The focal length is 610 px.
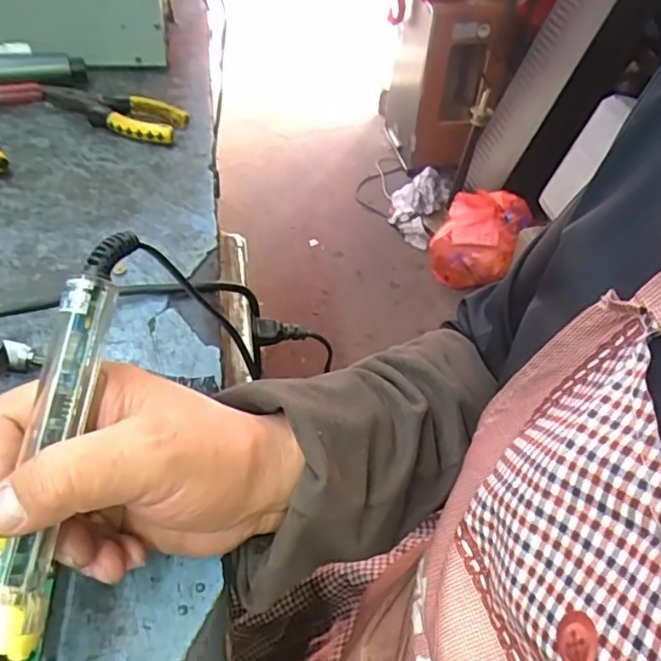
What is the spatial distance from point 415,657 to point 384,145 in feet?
7.646

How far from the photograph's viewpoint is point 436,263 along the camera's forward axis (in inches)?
66.33

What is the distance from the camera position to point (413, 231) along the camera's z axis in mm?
1879

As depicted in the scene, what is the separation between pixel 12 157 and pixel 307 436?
1.411 feet

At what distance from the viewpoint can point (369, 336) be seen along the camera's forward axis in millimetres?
1550

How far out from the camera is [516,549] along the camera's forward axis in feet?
0.689

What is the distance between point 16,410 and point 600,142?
1.508m

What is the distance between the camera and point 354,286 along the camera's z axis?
5.675 feet

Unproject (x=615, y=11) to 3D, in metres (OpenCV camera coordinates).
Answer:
(0.708, -0.793, 1.512)

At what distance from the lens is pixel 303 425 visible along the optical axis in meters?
0.281

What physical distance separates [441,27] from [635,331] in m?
1.975

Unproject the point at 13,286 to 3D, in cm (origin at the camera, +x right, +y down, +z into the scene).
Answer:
(-22.1, -3.1, 42.5)

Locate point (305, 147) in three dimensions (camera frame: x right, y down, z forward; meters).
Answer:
(-0.100, -0.727, 2.422)

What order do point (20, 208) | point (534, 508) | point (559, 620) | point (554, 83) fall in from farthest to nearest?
point (554, 83)
point (20, 208)
point (534, 508)
point (559, 620)

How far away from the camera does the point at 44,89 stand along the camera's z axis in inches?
25.77

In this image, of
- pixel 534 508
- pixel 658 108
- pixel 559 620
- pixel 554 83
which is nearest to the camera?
pixel 559 620

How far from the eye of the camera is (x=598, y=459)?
19.3cm

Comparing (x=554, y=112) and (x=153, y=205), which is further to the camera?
(x=554, y=112)

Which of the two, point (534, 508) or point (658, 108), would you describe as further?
point (658, 108)

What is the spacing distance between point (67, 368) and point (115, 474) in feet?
0.180

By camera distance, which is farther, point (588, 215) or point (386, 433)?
point (386, 433)

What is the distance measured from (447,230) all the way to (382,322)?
330 mm

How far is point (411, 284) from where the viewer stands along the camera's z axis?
1.748 m
